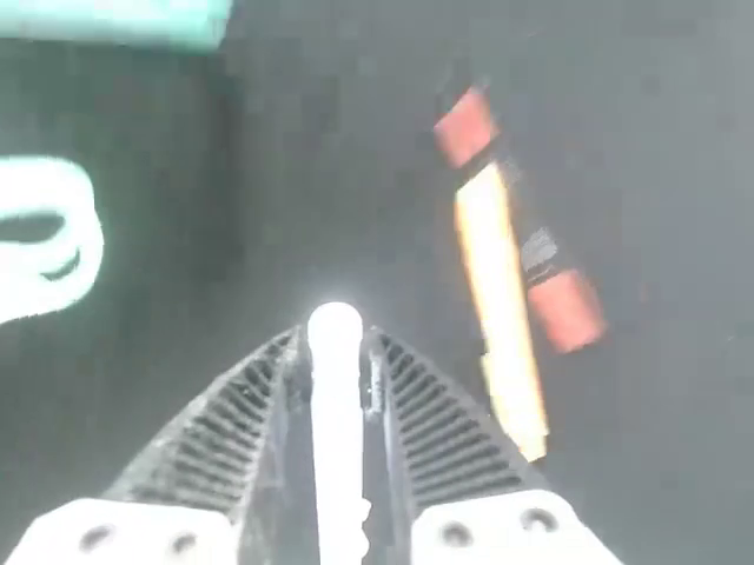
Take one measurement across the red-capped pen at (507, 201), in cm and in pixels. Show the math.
Actual size ≈ 15.7 cm
Edge pixels: (453, 105), (588, 344)
Size in pixels = √((588 - 453)² + (344 - 105)²) = 274 px
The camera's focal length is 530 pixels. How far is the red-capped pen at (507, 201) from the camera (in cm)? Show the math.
Depth = focal length · actual size / size in pixels = 530 · 15.7 / 274 = 30.4 cm
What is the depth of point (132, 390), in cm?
23.5
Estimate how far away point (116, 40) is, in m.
0.254
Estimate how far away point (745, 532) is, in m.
0.317
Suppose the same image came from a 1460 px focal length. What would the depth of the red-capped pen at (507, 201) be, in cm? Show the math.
Depth = focal length · actual size / size in pixels = 1460 · 15.7 / 274 = 83.7 cm
